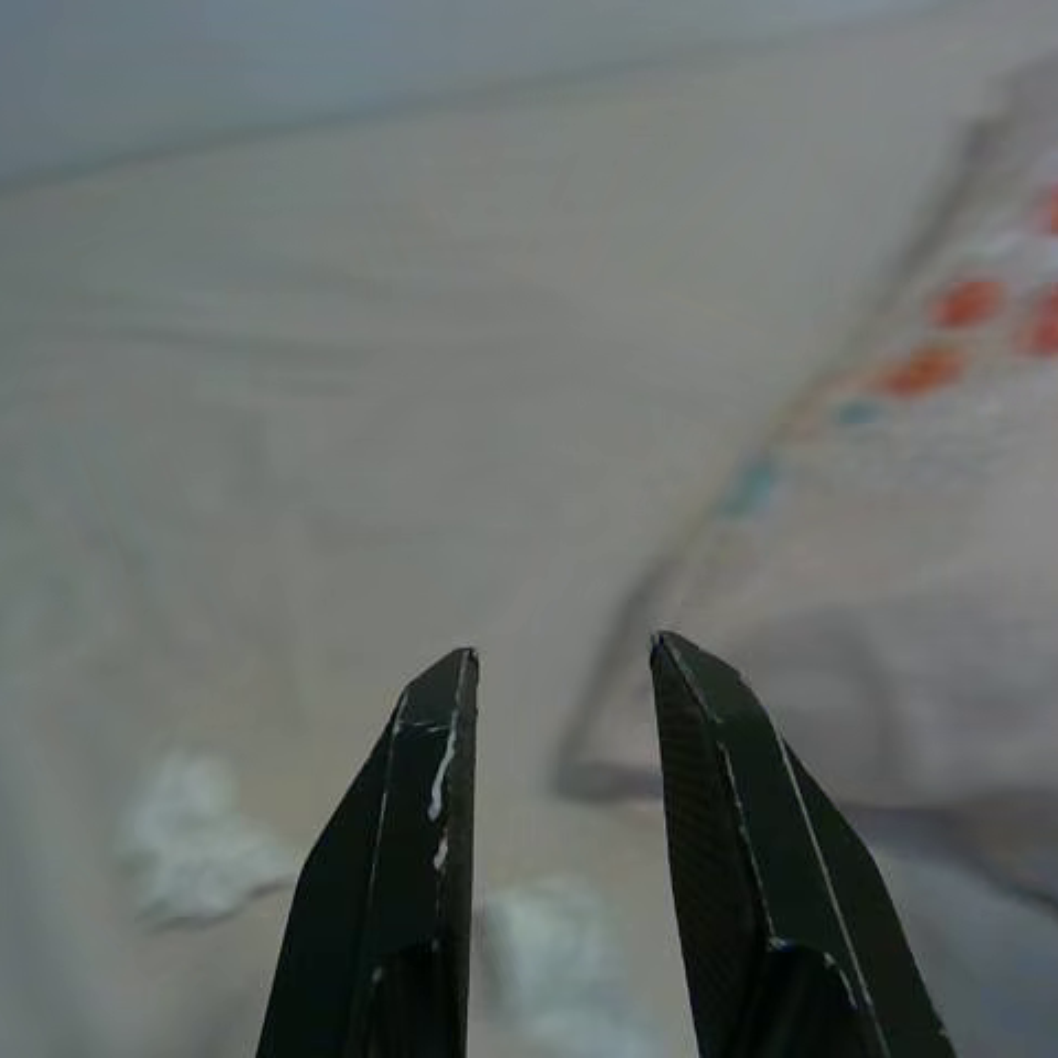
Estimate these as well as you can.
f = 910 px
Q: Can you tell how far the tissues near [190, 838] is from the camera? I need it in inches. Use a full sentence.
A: Along the camera's viewing axis, the tissues near [190, 838] is 14.0 in out.
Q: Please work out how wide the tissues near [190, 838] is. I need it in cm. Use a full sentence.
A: The tissues near [190, 838] measures 5.1 cm across.
